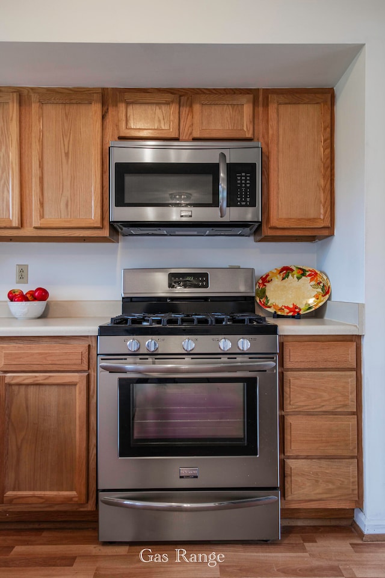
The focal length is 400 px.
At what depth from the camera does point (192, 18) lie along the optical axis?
5.79 feet

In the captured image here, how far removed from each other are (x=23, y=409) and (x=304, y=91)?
211cm

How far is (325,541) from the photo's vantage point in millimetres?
1746

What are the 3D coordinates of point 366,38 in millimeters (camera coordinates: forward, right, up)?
(1807, 781, 1124)

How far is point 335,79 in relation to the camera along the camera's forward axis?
2080 mm

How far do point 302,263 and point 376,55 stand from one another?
110cm

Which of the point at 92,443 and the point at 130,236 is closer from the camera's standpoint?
the point at 92,443

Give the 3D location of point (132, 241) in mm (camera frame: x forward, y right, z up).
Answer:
(2404, -357, 282)

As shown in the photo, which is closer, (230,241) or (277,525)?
(277,525)

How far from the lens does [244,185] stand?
210 cm

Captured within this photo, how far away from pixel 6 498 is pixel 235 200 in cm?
177

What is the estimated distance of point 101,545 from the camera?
1721 millimetres

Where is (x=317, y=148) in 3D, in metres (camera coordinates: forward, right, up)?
(2.14, 0.66, 0.75)

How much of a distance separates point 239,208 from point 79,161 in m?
0.87

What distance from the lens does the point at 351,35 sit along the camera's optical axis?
1798mm

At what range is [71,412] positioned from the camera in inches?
70.6

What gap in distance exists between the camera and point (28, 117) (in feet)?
6.95

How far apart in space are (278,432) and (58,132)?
185 cm

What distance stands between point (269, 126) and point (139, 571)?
212cm

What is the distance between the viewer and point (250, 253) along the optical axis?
2422mm

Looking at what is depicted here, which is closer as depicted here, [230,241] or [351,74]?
[351,74]
